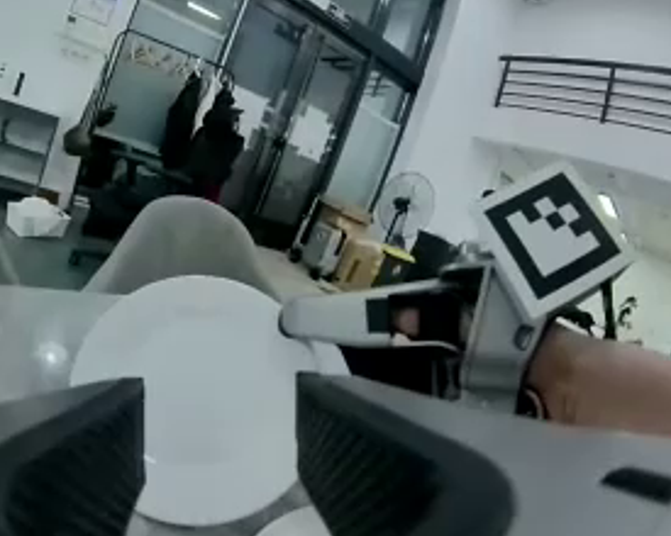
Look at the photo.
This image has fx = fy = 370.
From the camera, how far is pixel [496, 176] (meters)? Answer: 6.033 m.
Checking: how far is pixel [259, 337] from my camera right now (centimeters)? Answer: I'd say 23.7 cm.
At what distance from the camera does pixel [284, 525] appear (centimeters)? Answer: Roughly 19.7 cm.
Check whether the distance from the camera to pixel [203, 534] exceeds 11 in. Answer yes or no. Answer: No.
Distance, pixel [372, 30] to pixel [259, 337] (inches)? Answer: Around 176.0 in, point to point.
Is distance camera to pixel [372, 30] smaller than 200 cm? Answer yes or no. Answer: No.
